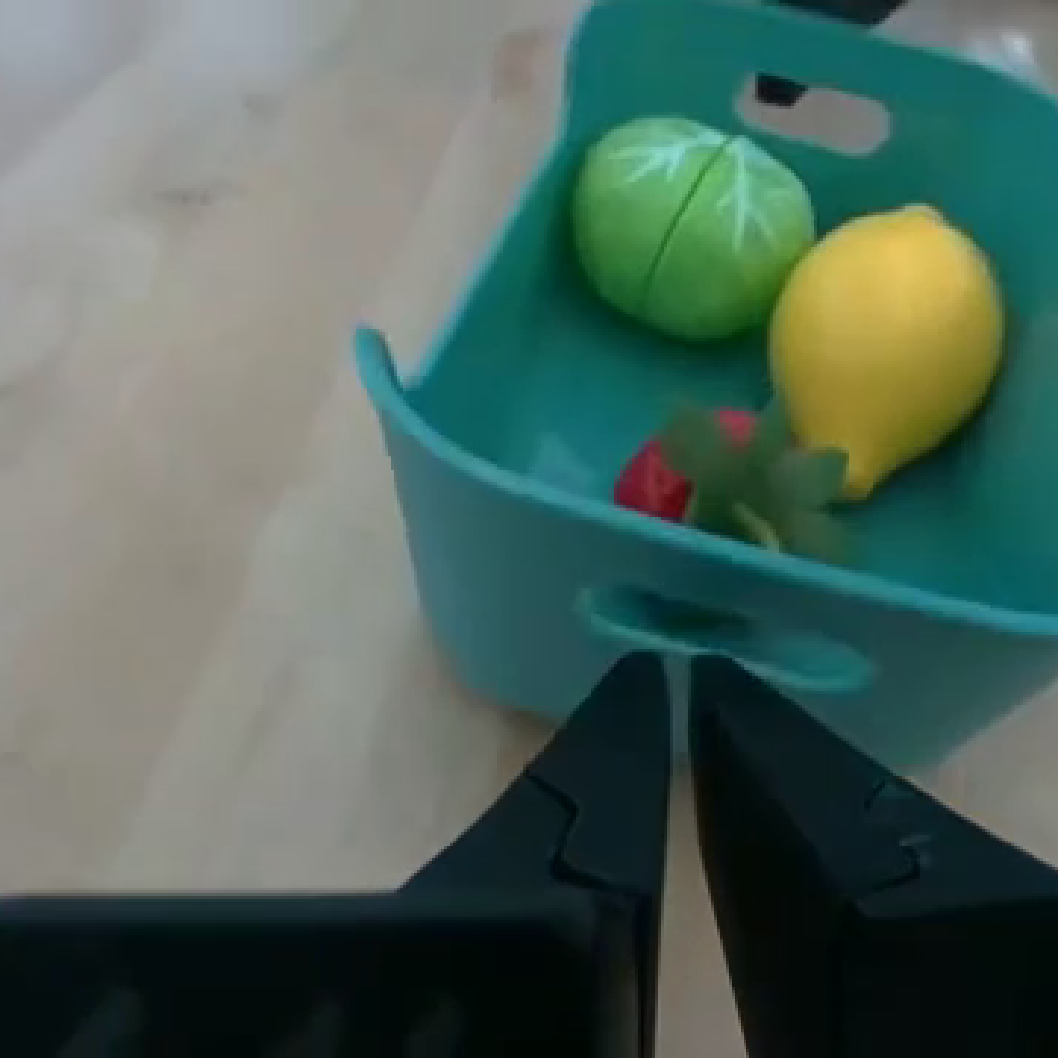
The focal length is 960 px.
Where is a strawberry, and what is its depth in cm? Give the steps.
Position in the image: (718, 474)
Endpoints: (644, 445), (832, 496)
Span in the image = √((832 − 644)² + (496 − 445)²) = 195 px
Actual span ≈ 3.2 cm
Depth = focal length × actual span / span in the image = 960 × 3.2 / 195 = 15.8 cm
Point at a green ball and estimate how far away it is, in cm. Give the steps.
Position in the image: (692, 207)
Endpoints: (581, 163), (783, 284)
Span in the image = √((783 − 581)² + (284 − 163)²) = 235 px
Actual span ≈ 4.9 cm
Depth = focal length × actual span / span in the image = 960 × 4.9 / 235 = 20.0 cm
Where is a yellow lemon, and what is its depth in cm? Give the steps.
Position in the image: (889, 310)
Endpoints: (809, 250), (957, 426)
Span in the image = √((957 − 809)² + (426 − 250)²) = 230 px
Actual span ≈ 4.4 cm
Depth = focal length × actual span / span in the image = 960 × 4.4 / 230 = 18.4 cm
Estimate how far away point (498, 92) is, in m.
0.297
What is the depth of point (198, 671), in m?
0.147
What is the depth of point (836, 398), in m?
0.176
